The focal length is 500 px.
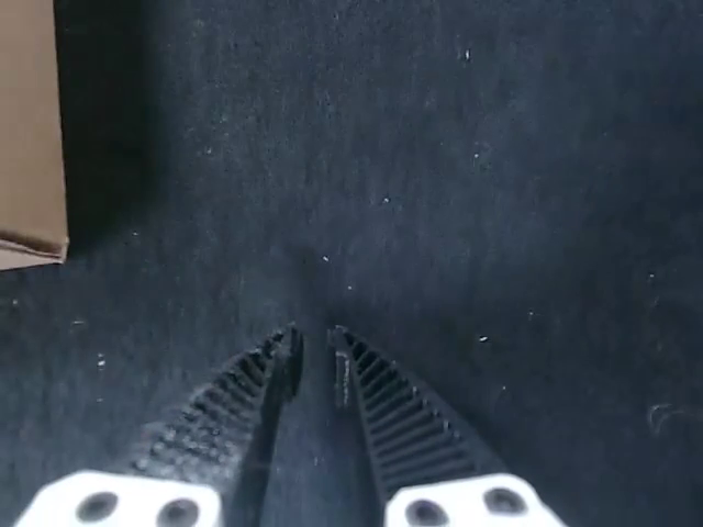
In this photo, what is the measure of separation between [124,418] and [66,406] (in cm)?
1.9

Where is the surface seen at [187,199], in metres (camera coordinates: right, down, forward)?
(-0.048, -0.018, 0.151)

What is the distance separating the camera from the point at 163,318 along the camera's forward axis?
15.0cm

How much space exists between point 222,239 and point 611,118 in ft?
0.391

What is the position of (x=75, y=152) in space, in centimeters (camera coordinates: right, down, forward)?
(-8.2, -3.2, 15.3)

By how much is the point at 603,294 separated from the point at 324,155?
9.1 cm

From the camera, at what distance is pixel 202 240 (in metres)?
0.151

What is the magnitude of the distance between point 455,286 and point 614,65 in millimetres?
79

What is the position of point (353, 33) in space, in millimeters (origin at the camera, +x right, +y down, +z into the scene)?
(3, -67, 150)

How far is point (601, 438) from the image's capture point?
142 mm

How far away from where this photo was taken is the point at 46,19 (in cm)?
14.9

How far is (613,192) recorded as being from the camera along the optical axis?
0.473 feet

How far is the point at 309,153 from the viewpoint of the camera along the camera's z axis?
150mm

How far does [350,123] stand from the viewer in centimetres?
14.9

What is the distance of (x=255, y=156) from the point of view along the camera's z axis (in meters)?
0.151

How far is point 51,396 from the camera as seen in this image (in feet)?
0.477

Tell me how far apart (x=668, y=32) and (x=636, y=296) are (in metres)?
0.077

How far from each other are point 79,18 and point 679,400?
0.211 m
